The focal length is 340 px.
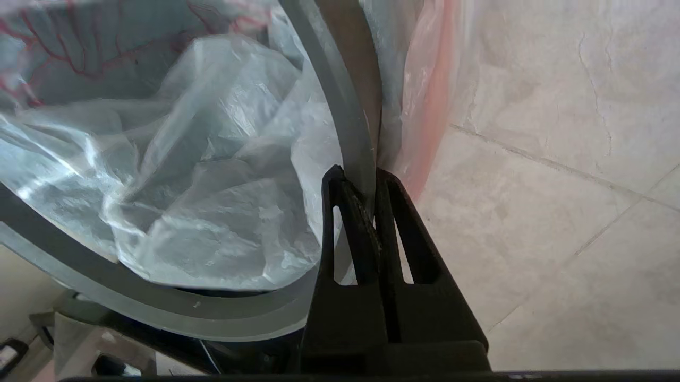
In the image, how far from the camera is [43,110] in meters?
0.192

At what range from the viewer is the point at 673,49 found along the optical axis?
11.25 inches

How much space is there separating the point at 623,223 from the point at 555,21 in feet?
0.857

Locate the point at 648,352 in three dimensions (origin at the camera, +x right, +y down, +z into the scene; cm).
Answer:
(48.2, 25.2, 52.0)

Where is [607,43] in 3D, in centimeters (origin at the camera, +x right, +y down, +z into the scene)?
(23.7, -13.0, 29.6)

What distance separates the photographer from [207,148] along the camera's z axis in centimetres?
23.3

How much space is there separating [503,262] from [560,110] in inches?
9.29

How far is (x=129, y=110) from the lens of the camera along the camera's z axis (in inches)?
8.57

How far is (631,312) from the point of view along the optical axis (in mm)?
479

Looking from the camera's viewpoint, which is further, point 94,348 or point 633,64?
point 94,348

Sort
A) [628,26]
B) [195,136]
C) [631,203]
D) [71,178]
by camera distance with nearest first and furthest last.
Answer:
[71,178] < [195,136] < [628,26] < [631,203]

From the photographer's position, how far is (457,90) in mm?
359

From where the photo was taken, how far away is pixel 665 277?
0.428m

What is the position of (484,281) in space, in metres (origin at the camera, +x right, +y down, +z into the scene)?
(0.223, 0.140, 0.522)

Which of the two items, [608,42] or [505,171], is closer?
[608,42]

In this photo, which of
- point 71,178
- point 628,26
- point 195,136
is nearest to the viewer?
point 71,178

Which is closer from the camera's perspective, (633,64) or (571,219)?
(633,64)

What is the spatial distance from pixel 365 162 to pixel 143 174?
0.157 m

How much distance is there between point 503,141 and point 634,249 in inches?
8.92

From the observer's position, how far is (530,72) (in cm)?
32.7

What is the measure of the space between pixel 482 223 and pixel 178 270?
0.386m

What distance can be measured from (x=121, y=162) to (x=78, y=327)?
33.8 centimetres

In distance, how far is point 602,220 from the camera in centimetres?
40.4
